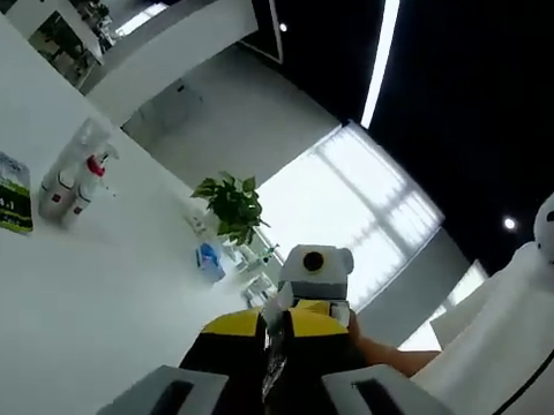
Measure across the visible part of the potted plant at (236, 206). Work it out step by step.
Actual size ≈ 32.1 cm
Opposite edges: (218, 180), (253, 232)
Size in the image = √((253 - 218)² + (232 - 180)²) = 63 px
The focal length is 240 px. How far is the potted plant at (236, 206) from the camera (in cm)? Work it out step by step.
Depth = focal length · actual size / size in the image = 240 · 32.1 / 63 = 122.3 cm
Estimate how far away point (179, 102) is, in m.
3.092
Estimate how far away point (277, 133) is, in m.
2.844
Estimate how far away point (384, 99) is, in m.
2.360
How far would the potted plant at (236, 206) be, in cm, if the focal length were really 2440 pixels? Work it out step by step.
Depth = focal length · actual size / size in the image = 2440 · 32.1 / 63 = 1243.2 cm
